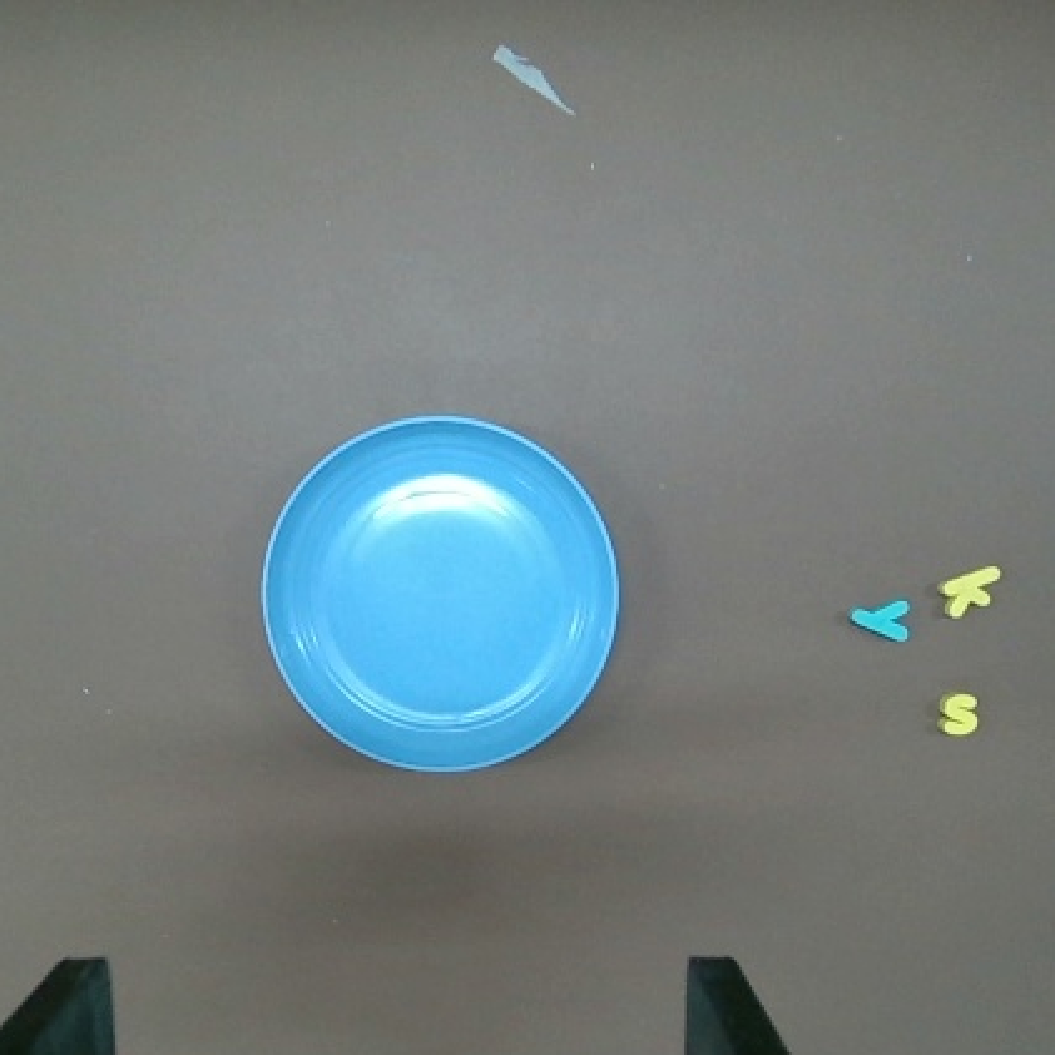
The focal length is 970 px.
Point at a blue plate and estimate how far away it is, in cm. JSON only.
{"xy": [442, 570], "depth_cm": 55.3}
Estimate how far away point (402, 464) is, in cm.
54.3
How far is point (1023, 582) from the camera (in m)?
0.559
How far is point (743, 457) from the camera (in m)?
0.552
